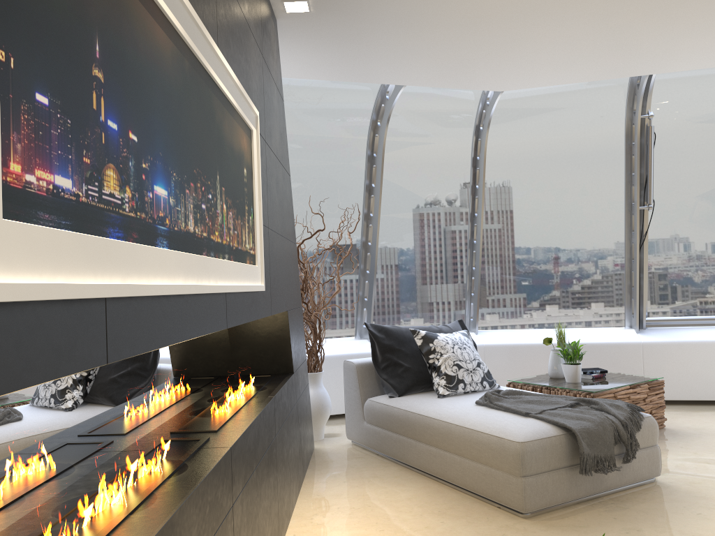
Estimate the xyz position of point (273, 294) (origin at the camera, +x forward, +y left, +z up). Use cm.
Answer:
(316, 43, -14)

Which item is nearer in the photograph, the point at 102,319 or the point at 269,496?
the point at 102,319

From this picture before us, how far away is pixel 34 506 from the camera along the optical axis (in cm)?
155

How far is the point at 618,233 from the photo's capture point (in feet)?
21.1

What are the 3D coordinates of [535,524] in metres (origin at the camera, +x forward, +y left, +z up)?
(3.25, -0.94, -1.35)

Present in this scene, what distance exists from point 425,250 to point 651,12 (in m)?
3.33

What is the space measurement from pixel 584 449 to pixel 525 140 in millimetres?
3807

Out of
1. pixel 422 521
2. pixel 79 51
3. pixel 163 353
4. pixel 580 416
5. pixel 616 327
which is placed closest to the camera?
pixel 79 51

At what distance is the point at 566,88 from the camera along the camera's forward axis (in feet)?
19.6

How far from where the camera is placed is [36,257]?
0.88 metres

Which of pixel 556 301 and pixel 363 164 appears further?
pixel 556 301

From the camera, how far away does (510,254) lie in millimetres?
6740

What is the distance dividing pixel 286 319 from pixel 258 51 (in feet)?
5.03

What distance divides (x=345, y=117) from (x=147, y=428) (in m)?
4.20

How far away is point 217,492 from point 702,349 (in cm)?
559

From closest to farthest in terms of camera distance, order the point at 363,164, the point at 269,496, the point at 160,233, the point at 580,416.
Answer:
the point at 160,233 < the point at 269,496 < the point at 580,416 < the point at 363,164

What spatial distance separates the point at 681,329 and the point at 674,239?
915 millimetres

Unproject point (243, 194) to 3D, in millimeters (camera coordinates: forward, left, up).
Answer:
(2444, 451, 291)

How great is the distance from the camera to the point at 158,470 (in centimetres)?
183

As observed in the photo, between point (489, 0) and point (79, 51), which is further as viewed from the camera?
point (489, 0)

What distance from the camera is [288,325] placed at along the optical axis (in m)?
3.73

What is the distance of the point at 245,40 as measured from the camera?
2.66 m

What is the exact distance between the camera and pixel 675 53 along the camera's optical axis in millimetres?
4529
